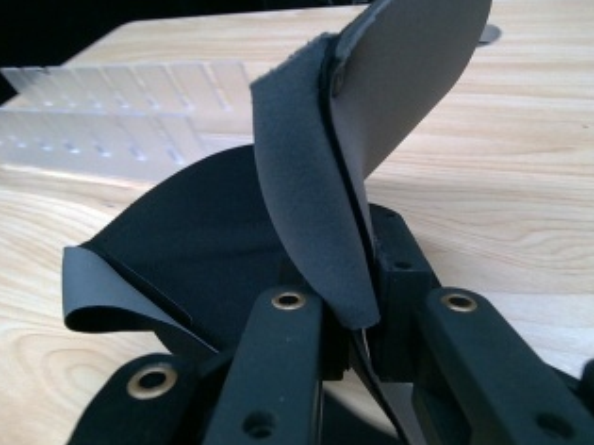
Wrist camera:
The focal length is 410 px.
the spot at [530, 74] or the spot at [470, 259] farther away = spot at [530, 74]
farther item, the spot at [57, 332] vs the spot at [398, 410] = spot at [57, 332]
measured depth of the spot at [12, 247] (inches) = 12.6
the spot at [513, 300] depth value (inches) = 7.4
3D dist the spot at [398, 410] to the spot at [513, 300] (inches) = 5.0
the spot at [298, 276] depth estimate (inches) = 3.4
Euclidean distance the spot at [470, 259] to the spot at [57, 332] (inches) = 9.5
